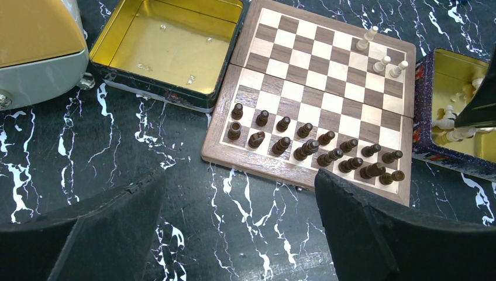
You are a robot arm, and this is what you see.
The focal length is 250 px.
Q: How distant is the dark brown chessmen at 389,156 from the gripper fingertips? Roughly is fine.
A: ~0.28 m
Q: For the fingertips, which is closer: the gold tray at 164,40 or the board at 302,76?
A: The board
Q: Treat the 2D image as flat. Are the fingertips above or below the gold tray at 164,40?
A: Below
